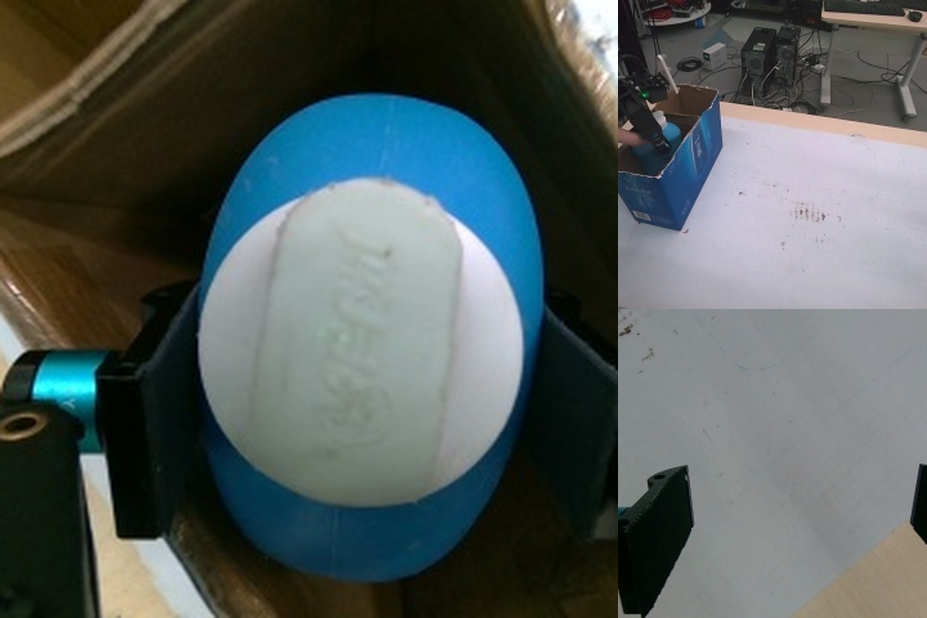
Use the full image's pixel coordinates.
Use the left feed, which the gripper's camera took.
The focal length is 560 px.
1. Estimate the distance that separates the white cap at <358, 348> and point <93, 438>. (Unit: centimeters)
3.9 centimeters
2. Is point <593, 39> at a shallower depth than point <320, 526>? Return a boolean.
false
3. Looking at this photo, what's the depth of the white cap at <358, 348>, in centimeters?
7.1 centimeters
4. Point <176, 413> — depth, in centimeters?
8.4 centimeters
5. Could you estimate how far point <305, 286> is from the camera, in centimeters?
7.1 centimeters
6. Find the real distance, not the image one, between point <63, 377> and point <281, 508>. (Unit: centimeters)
3.8 centimeters
